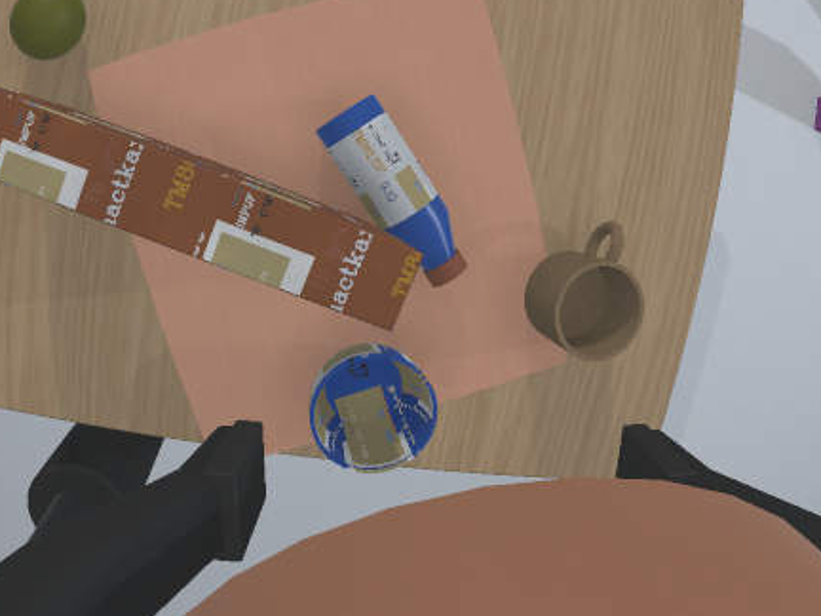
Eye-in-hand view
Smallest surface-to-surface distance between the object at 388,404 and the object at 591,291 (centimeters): 9.8
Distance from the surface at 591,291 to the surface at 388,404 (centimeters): 18.7
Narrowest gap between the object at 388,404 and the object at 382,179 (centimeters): 5.2
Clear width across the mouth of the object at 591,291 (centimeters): 6.8
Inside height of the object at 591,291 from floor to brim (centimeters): 5.2
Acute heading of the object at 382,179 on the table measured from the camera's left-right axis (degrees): 57
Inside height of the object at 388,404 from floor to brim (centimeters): 5.8
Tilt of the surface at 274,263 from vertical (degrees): 90
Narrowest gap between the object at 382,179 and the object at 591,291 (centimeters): 6.1
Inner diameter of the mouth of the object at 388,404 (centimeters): 8.2
